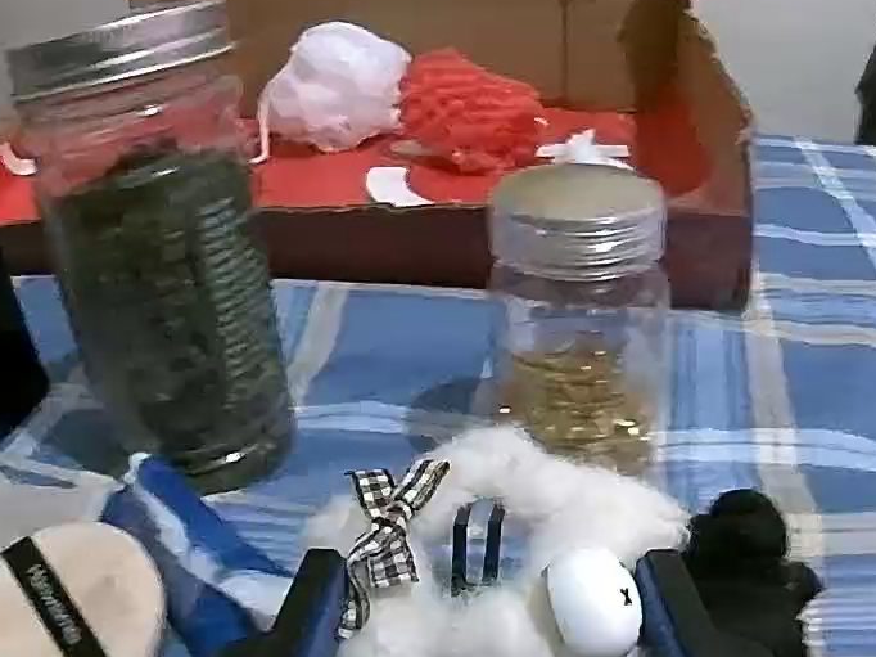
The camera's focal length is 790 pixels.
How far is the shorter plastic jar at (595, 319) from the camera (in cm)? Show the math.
True size ≈ 4.0 cm
Endpoints: (499, 321), (669, 318)
Size in pixels = √((669 - 499)² + (321 - 318)²) = 170 px
Distance = focal length × true size / size in pixels = 790 × 4.0 / 170 = 18.6 cm
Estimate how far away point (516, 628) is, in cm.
10.0
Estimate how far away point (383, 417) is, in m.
0.235
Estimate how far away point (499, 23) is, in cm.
47.3
